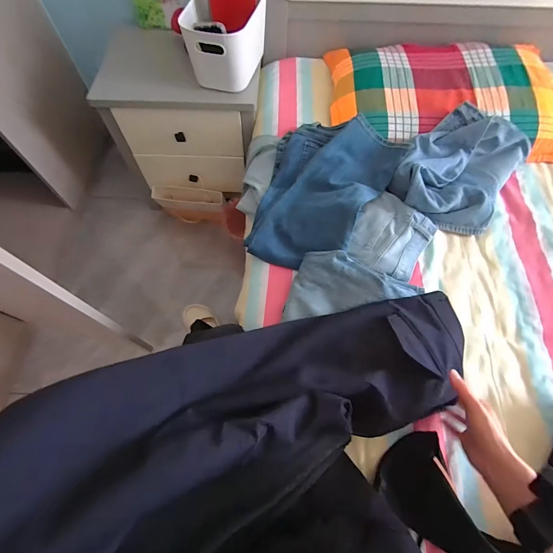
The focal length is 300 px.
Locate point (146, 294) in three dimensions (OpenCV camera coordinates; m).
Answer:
(-0.449, 0.062, 1.030)

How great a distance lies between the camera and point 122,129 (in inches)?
35.91

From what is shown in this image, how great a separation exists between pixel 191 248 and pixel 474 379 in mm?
949

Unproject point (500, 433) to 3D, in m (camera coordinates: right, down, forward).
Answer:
(0.294, 0.209, 0.402)

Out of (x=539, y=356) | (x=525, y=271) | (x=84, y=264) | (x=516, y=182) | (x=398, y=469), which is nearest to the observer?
(x=398, y=469)

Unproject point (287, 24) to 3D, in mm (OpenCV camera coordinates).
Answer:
(31, -754, 914)

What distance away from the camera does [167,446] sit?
34.2cm

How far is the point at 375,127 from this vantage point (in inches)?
30.55

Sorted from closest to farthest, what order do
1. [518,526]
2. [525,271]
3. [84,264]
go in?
[518,526] → [525,271] → [84,264]

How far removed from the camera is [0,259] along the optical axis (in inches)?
16.43

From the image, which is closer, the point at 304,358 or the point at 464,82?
the point at 304,358

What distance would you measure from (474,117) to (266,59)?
2.089 ft

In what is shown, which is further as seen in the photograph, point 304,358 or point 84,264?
point 84,264

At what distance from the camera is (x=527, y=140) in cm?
76.7

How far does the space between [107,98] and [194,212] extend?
40.4 centimetres

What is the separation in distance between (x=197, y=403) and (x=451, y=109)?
0.901 meters

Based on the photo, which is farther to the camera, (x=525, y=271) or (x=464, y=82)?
(x=464, y=82)

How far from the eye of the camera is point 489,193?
0.721 meters

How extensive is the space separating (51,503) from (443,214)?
82.8cm

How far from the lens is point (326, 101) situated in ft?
2.880

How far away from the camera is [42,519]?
261 mm

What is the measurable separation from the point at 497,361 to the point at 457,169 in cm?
45.7

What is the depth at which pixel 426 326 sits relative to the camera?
535 mm
